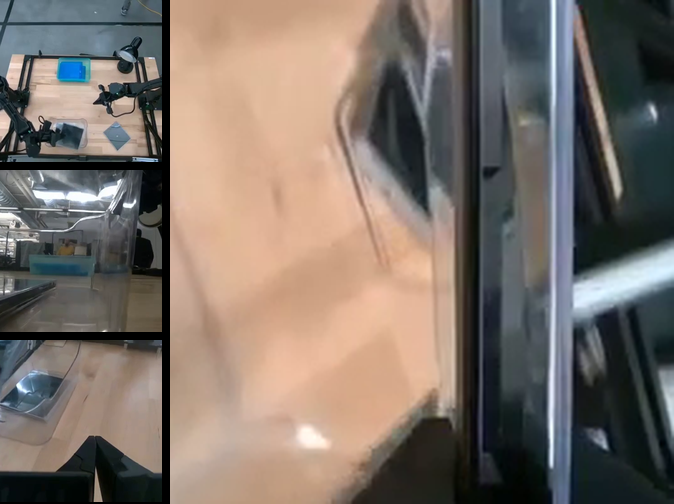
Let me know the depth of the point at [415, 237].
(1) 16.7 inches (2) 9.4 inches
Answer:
(1)
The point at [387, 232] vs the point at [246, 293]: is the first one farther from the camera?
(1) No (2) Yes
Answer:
(2)
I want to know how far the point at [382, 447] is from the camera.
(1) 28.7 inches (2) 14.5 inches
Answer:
(2)
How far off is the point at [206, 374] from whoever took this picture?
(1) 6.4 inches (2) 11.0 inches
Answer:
(2)
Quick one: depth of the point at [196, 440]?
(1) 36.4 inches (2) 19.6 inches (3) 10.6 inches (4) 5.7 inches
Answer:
(3)
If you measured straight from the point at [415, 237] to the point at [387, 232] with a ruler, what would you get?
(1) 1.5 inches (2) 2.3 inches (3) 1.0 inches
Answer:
(3)
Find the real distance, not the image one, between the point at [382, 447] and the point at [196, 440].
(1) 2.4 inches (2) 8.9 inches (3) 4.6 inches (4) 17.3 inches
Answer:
(3)
